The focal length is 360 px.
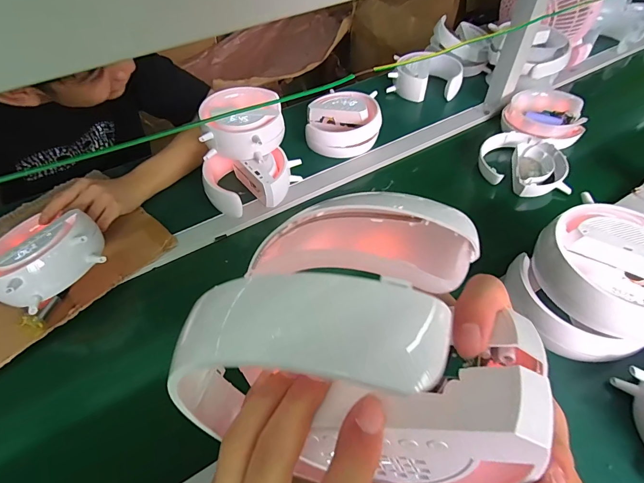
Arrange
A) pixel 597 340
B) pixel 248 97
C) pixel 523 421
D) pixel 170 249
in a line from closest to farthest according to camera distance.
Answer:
pixel 523 421, pixel 597 340, pixel 170 249, pixel 248 97

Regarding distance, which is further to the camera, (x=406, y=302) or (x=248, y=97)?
(x=248, y=97)

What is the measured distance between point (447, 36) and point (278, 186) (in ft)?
1.957

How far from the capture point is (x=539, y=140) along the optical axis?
0.698 metres

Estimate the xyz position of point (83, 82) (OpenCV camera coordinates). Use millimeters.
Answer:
(-321, -214, 468)

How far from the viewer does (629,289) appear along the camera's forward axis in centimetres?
44.0

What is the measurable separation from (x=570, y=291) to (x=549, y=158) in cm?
37.5

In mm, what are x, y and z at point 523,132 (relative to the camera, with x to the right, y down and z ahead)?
(401, -219, 742)

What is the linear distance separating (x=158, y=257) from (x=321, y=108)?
0.424m

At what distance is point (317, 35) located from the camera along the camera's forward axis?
1.437 meters

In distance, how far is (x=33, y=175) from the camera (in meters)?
0.678

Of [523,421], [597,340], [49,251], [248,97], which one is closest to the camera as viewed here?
[523,421]

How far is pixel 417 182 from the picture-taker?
2.367 ft

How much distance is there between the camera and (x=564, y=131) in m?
0.714

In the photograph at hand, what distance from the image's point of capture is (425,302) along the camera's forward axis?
10.4 cm

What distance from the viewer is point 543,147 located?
2.277 feet

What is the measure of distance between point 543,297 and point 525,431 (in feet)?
1.216

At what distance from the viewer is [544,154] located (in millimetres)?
687

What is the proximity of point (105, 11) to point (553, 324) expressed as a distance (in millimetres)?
1488

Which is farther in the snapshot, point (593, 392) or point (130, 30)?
point (130, 30)

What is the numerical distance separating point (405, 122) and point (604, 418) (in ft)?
2.224

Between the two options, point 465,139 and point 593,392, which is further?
point 465,139

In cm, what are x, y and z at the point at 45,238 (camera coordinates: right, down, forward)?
(-37.1, -0.4, 46.6)
